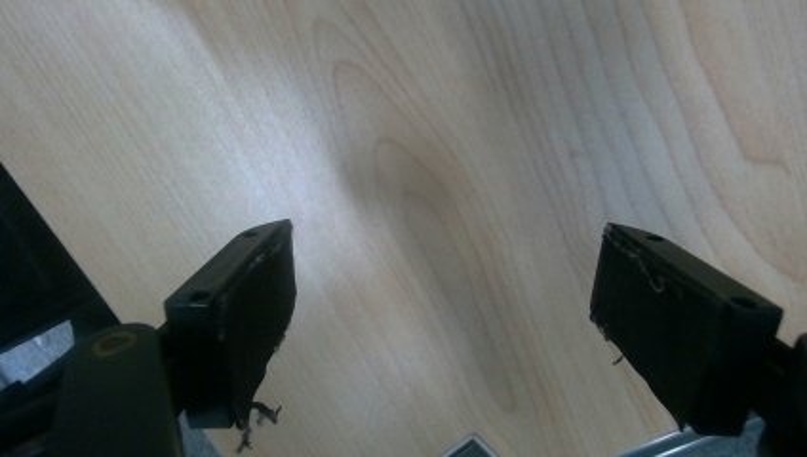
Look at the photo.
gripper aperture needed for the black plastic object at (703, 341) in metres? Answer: 0.031 m or so.
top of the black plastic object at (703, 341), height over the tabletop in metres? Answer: It reaches 0.083 m.
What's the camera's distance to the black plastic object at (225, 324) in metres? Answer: 0.084 m, roughly.
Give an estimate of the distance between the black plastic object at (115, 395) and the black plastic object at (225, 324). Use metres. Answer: Close to 0.022 m.
